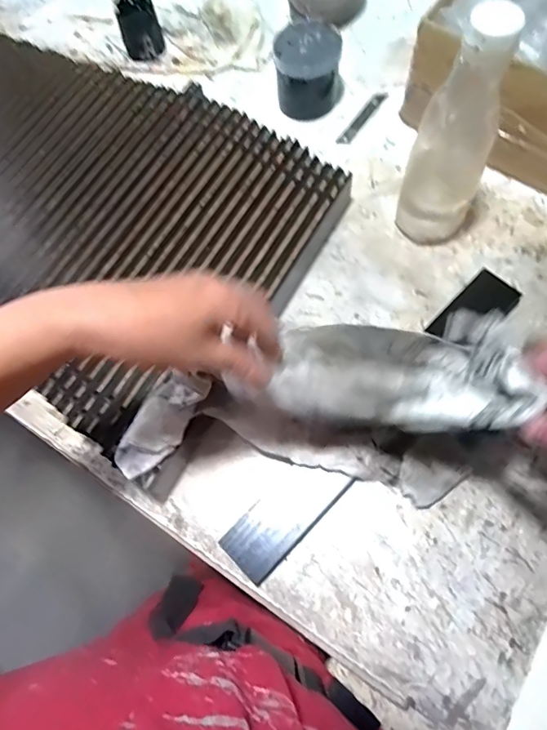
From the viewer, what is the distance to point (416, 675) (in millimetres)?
392

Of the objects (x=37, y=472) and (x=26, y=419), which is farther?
(x=37, y=472)

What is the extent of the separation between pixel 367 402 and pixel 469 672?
0.824ft

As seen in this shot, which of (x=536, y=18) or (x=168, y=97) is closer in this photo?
(x=536, y=18)

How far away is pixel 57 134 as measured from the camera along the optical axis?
577 millimetres

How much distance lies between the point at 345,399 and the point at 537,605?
261mm

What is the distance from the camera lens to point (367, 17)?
68.3 centimetres

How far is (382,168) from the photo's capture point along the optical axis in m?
0.584

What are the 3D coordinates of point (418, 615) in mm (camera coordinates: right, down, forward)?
(127, 220, 408)

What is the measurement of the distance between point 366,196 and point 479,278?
170 mm

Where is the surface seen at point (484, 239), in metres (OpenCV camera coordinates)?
(0.244, -0.145, 0.539)

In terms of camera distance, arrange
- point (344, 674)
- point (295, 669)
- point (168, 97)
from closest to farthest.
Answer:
point (295, 669) → point (344, 674) → point (168, 97)

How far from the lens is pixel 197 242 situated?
1.658 feet

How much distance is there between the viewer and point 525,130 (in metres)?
0.509

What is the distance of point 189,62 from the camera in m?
0.676

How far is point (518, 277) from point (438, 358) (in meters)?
0.223

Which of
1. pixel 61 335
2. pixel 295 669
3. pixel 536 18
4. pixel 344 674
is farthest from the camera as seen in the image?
pixel 536 18

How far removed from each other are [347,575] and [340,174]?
419 mm

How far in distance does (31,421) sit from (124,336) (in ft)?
1.004

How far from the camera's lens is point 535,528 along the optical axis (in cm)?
42.6

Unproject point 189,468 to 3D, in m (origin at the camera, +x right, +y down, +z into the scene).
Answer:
(-0.084, 0.104, 0.469)

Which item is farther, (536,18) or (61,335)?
(536,18)

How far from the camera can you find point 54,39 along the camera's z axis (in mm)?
722
